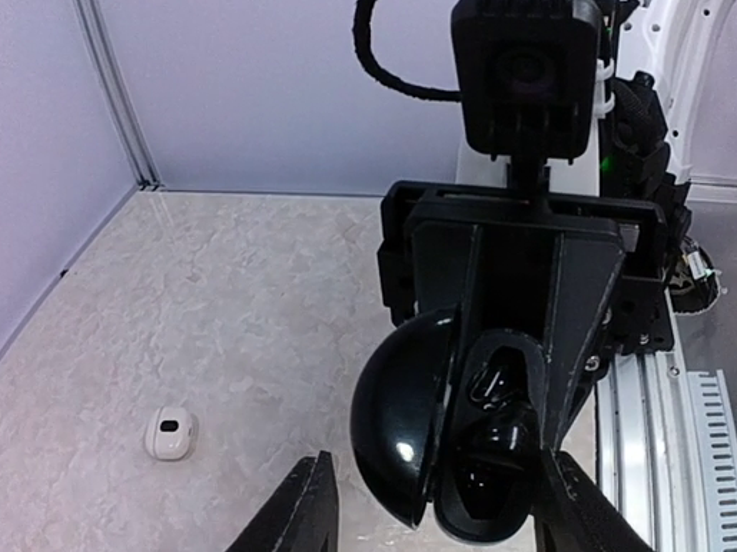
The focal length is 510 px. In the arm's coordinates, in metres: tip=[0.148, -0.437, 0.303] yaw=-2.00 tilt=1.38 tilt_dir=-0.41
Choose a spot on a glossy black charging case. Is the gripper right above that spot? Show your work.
Glossy black charging case: pixel (398, 432)
Going straight down, the gripper lands at: (433, 477)
Gap right in the image: about -0.005 m
Gap up in the image: about 0.002 m
Image right, in the arm's axes = (cos(yaw), sin(yaw)) = (cos(-2.00), sin(-2.00)) = (-0.416, -0.909)
Image up, in the arm's axes = (-sin(yaw), cos(yaw)) = (0.909, -0.416)
Move = gap right * image right + gap up * image up = -0.005 * (-0.416, -0.909) + 0.002 * (0.909, -0.416) = (0.004, 0.004) m
Target = tip + move = (0.148, -0.437) + (0.004, 0.004) = (0.152, -0.433) m
Distance to move = sqrt(0.004^2 + 0.004^2) = 0.006 m
Lined up (within 0.02 m)? 0.006 < 0.02, so yes
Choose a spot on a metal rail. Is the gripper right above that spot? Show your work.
Metal rail: pixel (669, 456)
Going straight down, the gripper lands at: (433, 477)
Gap right in the image: about 0.177 m
Gap up in the image: about 0.124 m
Image right, in the arm's axes = (cos(yaw), sin(yaw)) = (cos(-2.00), sin(-2.00)) = (-0.416, -0.909)
Image up, in the arm's axes = (-sin(yaw), cos(yaw)) = (0.909, -0.416)
Move = gap right * image right + gap up * image up = 0.177 * (-0.416, -0.909) + 0.124 * (0.909, -0.416) = (0.039, -0.212) m
Target = tip + move = (0.148, -0.437) + (0.039, -0.212) = (0.187, -0.649) m
Distance to move = sqrt(0.039^2 + (-0.212)^2) = 0.216 m
Lined up (within 0.02 m)? 0.216 >= 0.02, so no
